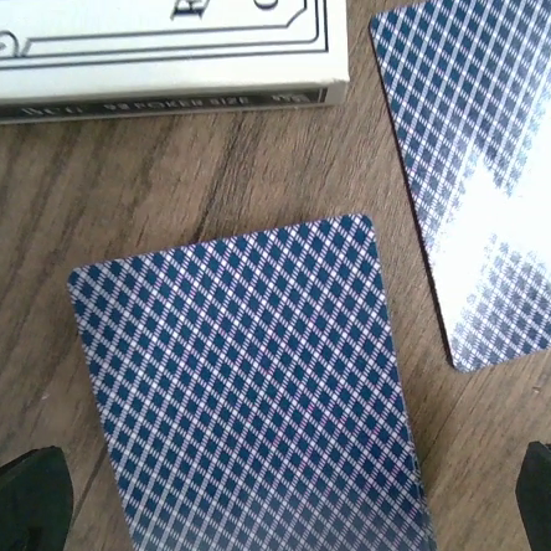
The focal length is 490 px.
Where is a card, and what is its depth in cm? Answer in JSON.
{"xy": [240, 351], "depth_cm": 10.4}
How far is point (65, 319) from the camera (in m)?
0.116
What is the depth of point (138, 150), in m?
0.111
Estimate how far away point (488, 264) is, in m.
0.114
